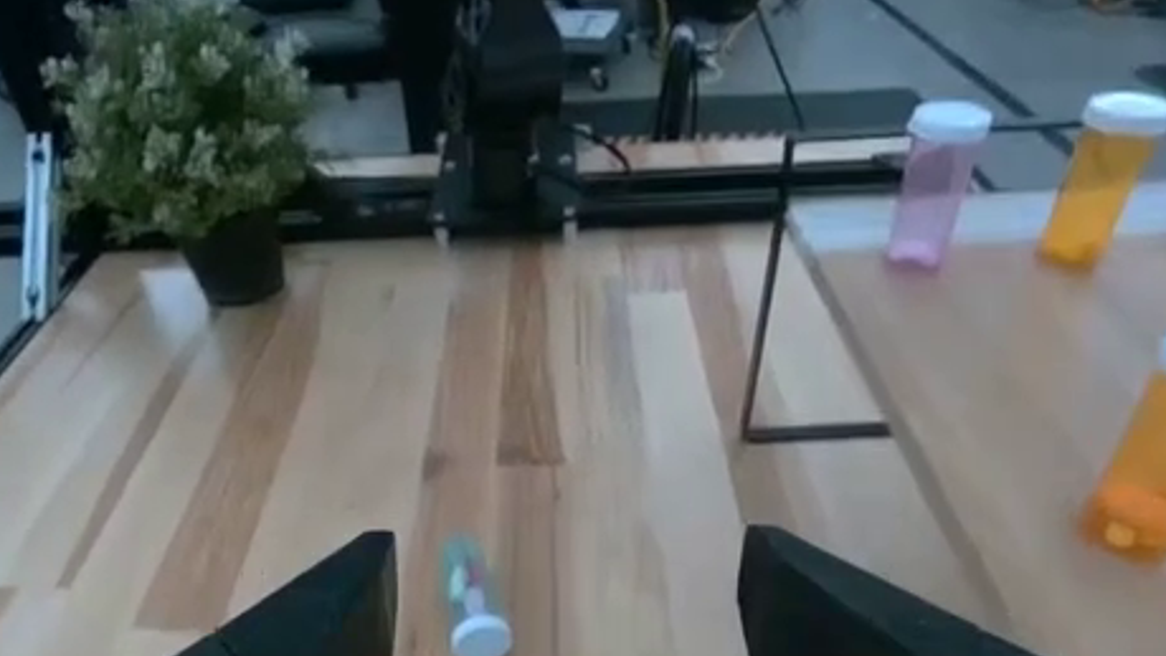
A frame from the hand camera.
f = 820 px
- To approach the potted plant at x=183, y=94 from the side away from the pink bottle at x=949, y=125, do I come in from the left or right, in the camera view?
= left
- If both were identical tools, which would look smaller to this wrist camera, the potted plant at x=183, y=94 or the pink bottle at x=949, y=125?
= the potted plant
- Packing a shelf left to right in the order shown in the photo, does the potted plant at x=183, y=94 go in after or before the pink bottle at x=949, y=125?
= before
